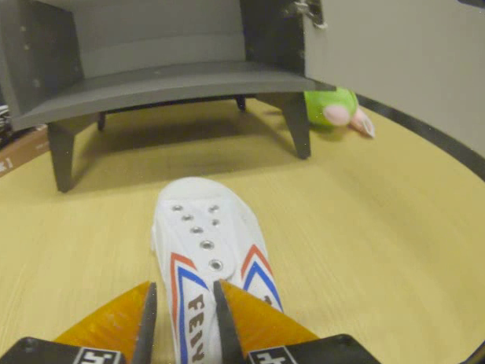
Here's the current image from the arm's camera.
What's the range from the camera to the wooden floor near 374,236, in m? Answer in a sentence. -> I'd say 0.254m.
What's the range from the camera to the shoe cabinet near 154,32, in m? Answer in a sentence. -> I'd say 0.379m.
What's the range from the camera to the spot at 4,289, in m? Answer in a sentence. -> I'd say 0.147m.
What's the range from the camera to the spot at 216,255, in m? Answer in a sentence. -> I'd say 0.172m.
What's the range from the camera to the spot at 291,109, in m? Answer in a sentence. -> I'd say 0.352m.
